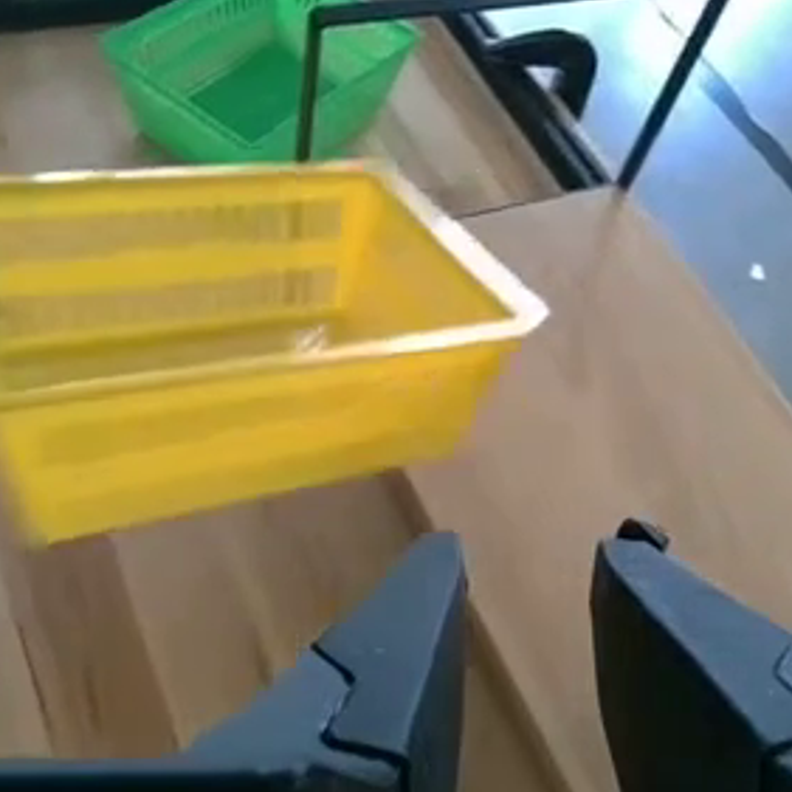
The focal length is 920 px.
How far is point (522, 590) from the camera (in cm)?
37.7
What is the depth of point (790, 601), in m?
0.407
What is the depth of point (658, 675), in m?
0.082
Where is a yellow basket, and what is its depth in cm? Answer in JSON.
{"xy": [195, 381], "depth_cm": 24.5}
